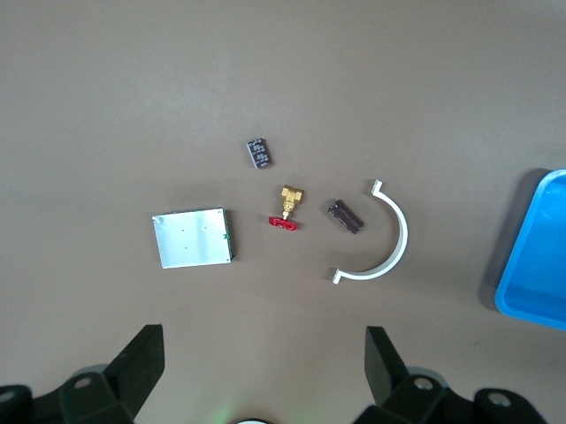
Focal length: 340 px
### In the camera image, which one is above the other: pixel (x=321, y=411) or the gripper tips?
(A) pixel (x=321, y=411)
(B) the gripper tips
B

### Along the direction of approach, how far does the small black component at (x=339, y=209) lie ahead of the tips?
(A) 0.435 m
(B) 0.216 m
A

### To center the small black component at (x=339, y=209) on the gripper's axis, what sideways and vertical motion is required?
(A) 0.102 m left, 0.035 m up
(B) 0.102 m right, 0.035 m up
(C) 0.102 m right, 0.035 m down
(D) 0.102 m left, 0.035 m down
B

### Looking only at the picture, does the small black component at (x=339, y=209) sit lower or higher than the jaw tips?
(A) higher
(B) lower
A

